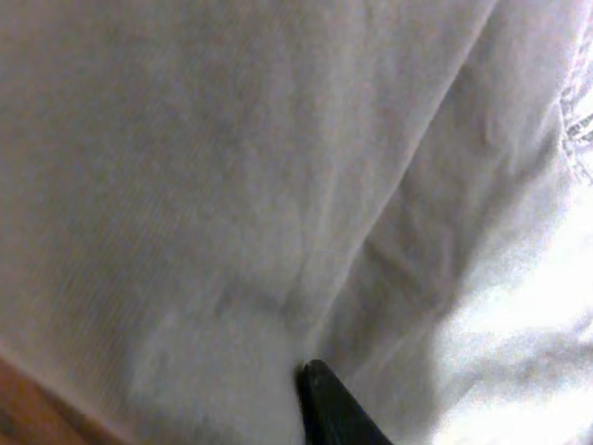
Depth aside, aligning with the grey fabric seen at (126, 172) needs a move of 2.6 cm to the left and 4.7 cm up.
Along the camera's viewing axis, the grey fabric is 8.0 cm out.
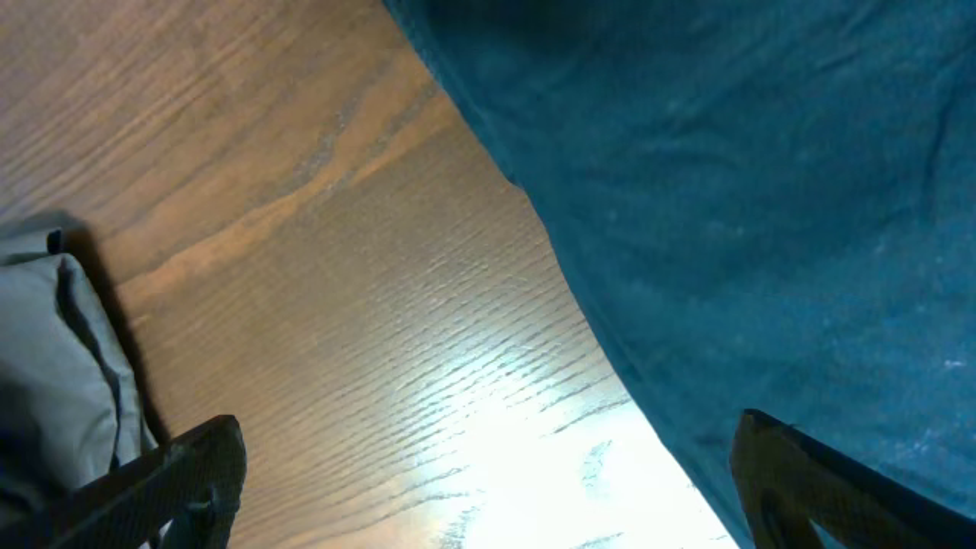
Depth aside, aligning with the navy cloth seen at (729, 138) needs a move of 10.9 cm to the right and 3.5 cm up.
Along the camera's viewing axis, the navy cloth is 22.0 cm out.
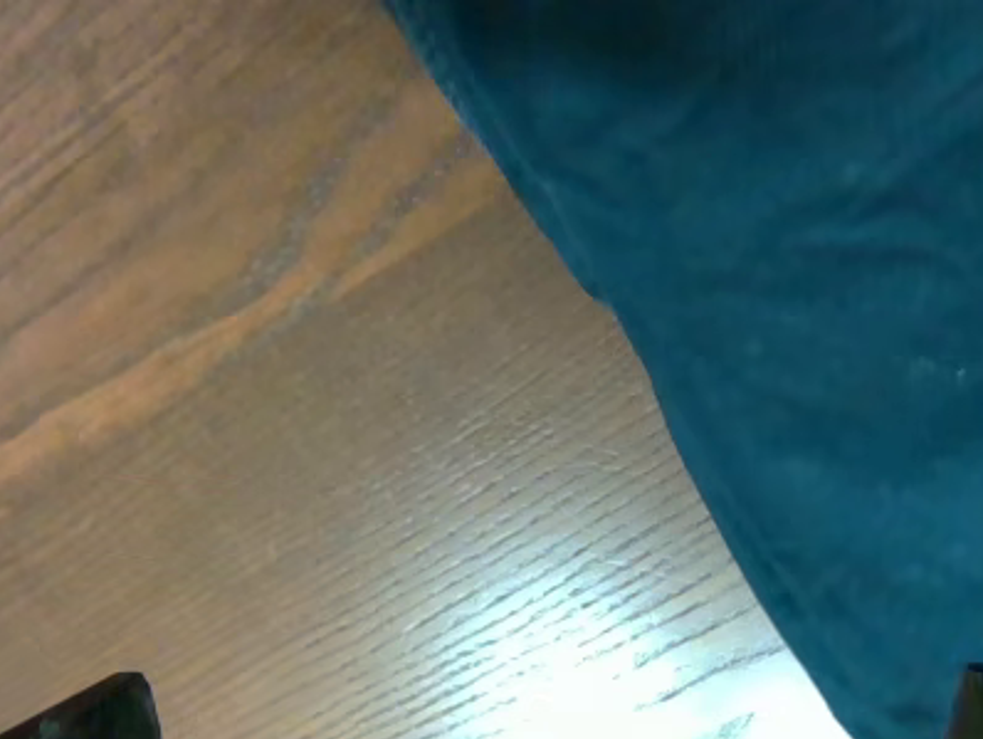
Depth aside, aligning with the navy cloth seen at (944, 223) needs a move of 10.9 cm to the right and 3.5 cm up.
Along the camera's viewing axis, the navy cloth is 22.0 cm out.
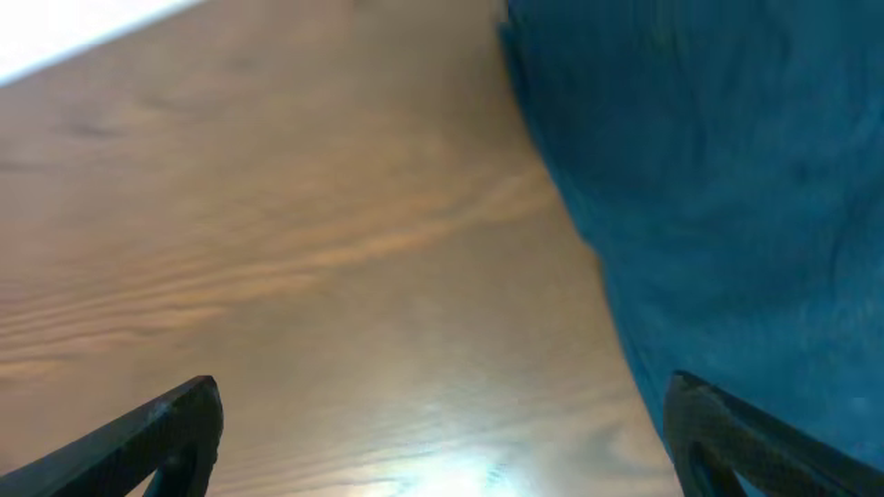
Depth aside, aligning with the navy cloth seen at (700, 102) needs a move of 20.6 cm to the right and 2.9 cm up.
Along the camera's viewing axis, the navy cloth is 35.3 cm out.
